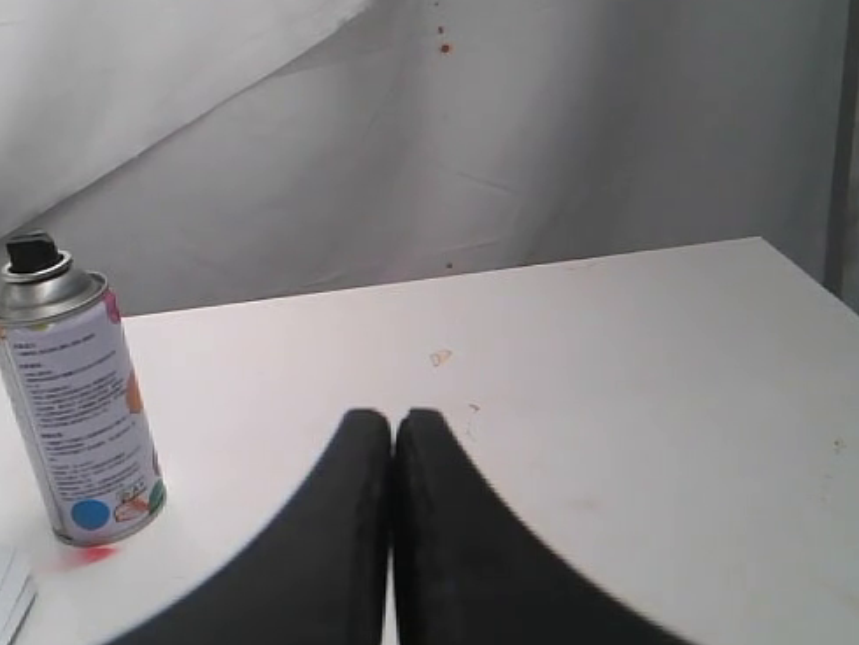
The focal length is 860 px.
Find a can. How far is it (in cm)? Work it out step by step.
Position in the image: (53, 319)
Opposite edges: (24, 233), (124, 536)
Size in pixels = √((124 − 24)² + (536 − 233)²) = 319 px
Actual size ≈ 16.2 cm
Depth = focal length × actual size / size in pixels = 860 × 16.2 / 319 = 43.7 cm
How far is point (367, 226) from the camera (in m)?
1.002
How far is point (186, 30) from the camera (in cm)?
89.1
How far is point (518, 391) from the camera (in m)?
0.534
